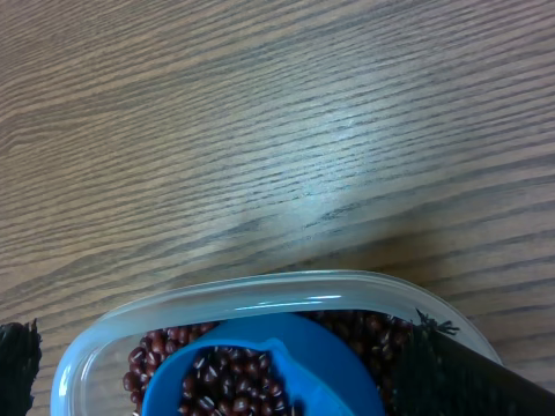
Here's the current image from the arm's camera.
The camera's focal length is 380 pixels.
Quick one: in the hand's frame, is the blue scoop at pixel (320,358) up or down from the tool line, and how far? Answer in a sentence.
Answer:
In the wrist view, the vertical jog that puts the tool tip in line with the blue scoop at pixel (320,358) is 2.1 cm down.
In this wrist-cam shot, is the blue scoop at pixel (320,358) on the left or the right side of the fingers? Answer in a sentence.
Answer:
Relative to my fingers, the blue scoop at pixel (320,358) is on my right.
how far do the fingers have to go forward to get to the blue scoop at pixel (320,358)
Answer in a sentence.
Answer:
Along where the gripper points, the separation between its tips and the blue scoop at pixel (320,358) is 1.5 cm.
